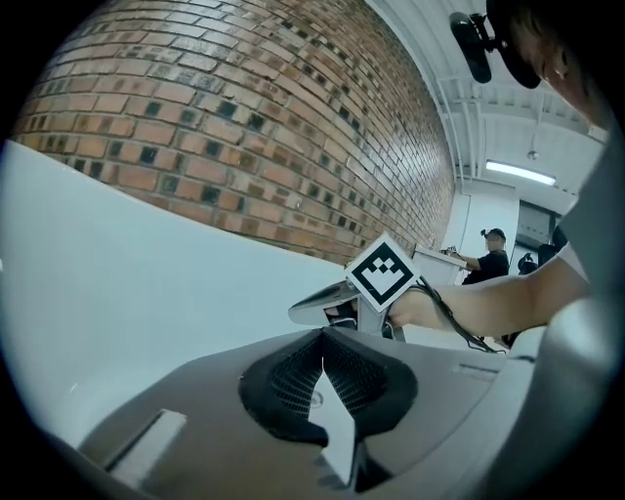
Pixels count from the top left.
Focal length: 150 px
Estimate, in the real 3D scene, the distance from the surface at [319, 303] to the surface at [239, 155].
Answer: 43.1 cm.
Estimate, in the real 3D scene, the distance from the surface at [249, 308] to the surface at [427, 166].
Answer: 167.7 cm.
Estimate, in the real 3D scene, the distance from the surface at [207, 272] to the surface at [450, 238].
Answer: 339.4 cm.
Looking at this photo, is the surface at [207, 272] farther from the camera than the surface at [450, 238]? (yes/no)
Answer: No.
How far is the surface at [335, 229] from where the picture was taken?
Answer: 63.4 cm.
